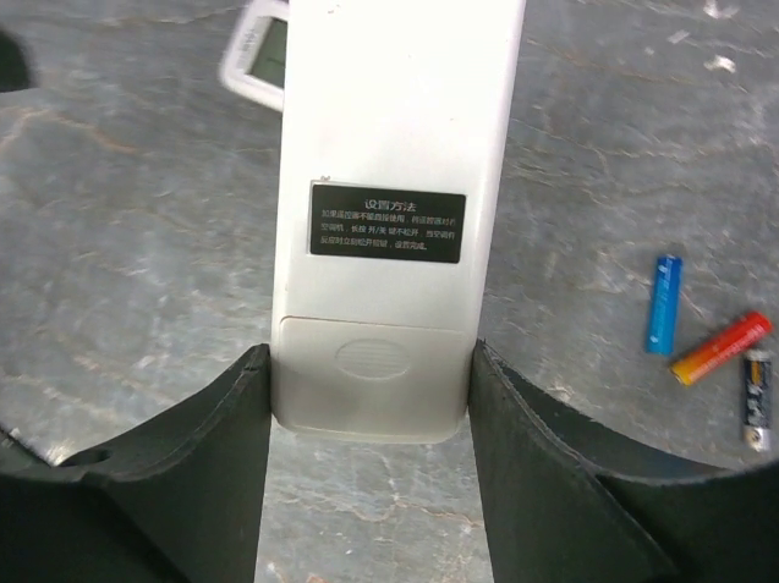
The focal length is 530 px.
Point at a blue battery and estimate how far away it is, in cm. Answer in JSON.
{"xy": [670, 263], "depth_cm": 22.9}
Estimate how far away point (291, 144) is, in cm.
12.4
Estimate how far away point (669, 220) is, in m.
0.237
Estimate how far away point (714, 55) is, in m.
0.233
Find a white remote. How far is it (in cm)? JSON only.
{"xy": [400, 64], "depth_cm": 11.9}
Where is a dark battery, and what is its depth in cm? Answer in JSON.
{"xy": [756, 357], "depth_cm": 22.1}
